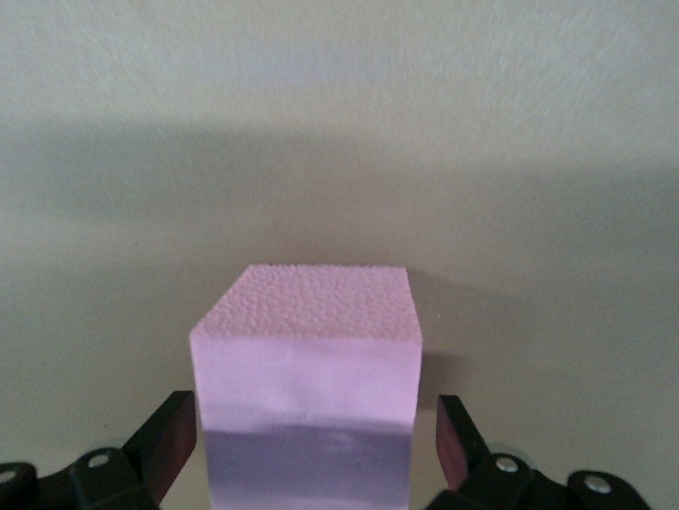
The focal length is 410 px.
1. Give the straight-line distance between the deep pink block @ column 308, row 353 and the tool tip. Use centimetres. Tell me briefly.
Something like 7.4 cm.
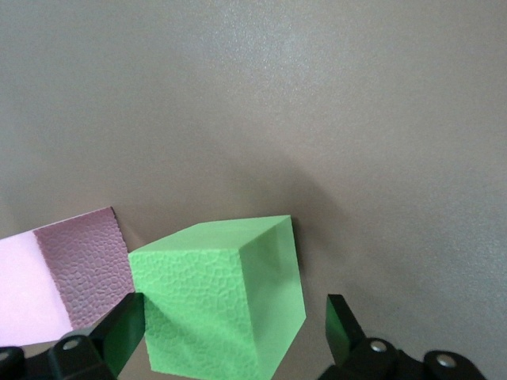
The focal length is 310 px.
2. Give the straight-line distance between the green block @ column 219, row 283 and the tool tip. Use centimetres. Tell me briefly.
Something like 4.6 cm.
